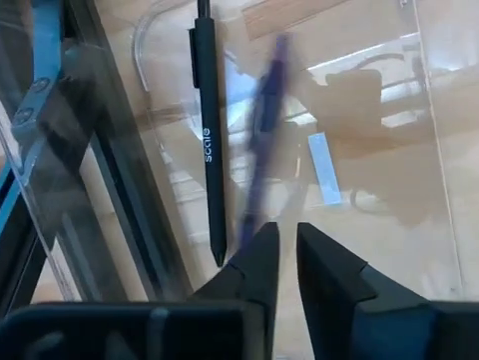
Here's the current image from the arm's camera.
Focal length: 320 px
Compute the x-y correction (gripper frame, no approach) needed to point the gripper at the black pen at (204, 31). -> 41mm left / 72mm up
What is the distance between the camera and the black pen at (204, 31)? -> 168mm
How far must the end effector move forward until its tips are level with the purple ballpoint pen at (267, 104)? -> 81mm
Please give the horizontal and the vertical move that line up the jaws with the purple ballpoint pen at (267, 104). -> 8mm left / 36mm up
